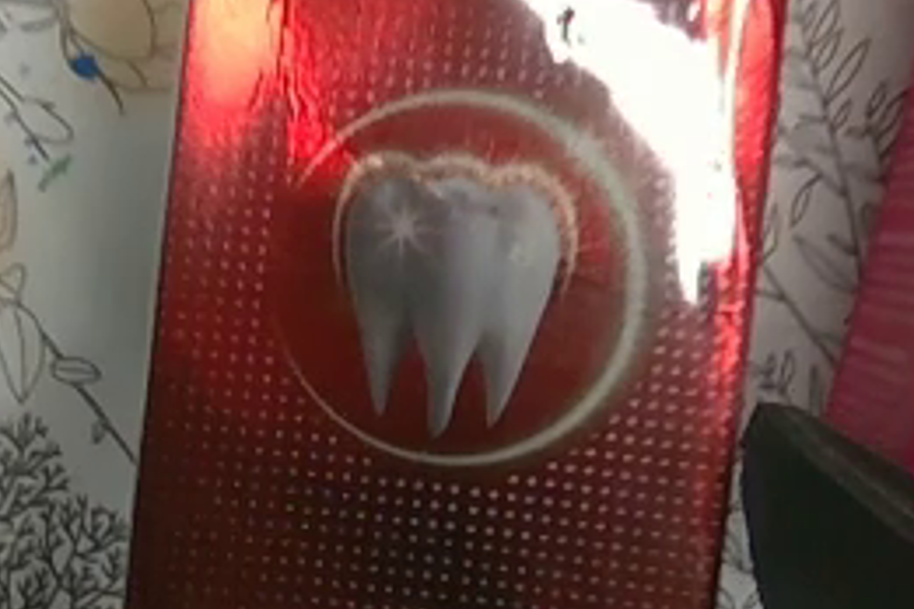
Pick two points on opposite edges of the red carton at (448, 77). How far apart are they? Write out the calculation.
Real span ≈ 5.3 cm
Endpoints: (186, 46), (767, 115)
Span in pixels = sqrt((767 - 186)^2 + (115 - 46)^2) = 585 px
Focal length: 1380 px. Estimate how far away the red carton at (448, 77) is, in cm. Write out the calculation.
Depth = focal length * real span / span in pixels = 1380 * 5.3 / 585 = 12.5 cm
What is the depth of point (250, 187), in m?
0.127
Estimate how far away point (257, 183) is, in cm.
12.7
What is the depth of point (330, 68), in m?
0.127
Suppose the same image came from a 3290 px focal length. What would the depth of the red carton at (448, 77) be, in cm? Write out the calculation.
Depth = focal length * real span / span in pixels = 3290 * 5.3 / 585 = 29.8 cm
